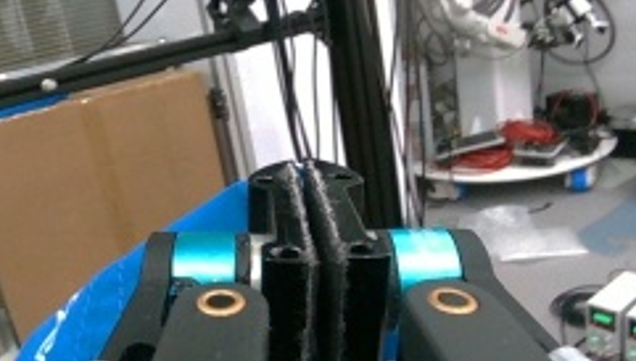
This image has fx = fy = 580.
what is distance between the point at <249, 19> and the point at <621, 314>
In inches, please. 46.9 in
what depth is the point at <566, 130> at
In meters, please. 2.956 m
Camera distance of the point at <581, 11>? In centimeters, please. 270.0 cm
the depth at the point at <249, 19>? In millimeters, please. 1062 mm
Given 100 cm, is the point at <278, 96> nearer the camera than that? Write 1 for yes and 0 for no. 0
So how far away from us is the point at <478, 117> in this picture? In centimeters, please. 297.4 cm
